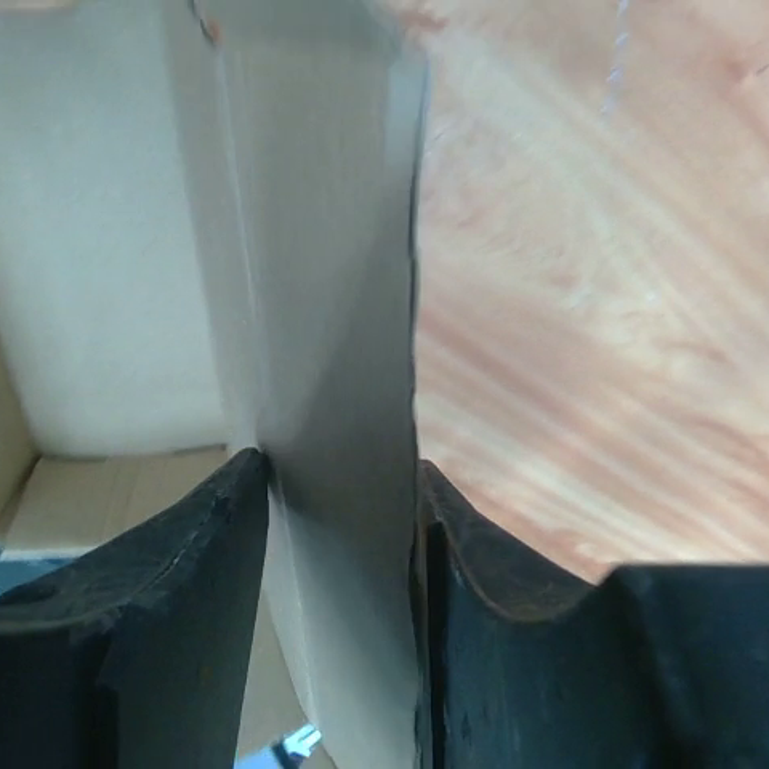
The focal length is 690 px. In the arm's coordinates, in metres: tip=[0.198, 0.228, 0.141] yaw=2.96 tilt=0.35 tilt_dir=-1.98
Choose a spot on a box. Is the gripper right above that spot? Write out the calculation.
Box: pixel (119, 169)
Spot straight below the gripper: (332, 463)
Offset right in the picture ≈ -0.068 m
Offset up in the picture ≈ 0.035 m
Picture right, in the arm's axes = (cos(yaw), sin(yaw)) = (cos(2.96), sin(2.96)) = (-0.984, 0.181)
Picture up, in the arm's axes = (-sin(yaw), cos(yaw)) = (-0.181, -0.984)
Move = offset right × picture right + offset up × picture up = -0.068 × (-0.984, 0.181) + 0.035 × (-0.181, -0.984) = (0.061, -0.047) m
New position = tip + move = (0.198, 0.228) + (0.061, -0.047) = (0.259, 0.181) m
Distance to move = √(0.061² + (-0.047)²) = 0.077 m
Lined up (within 0.02 m)? 0.077 ≥ 0.02, so no
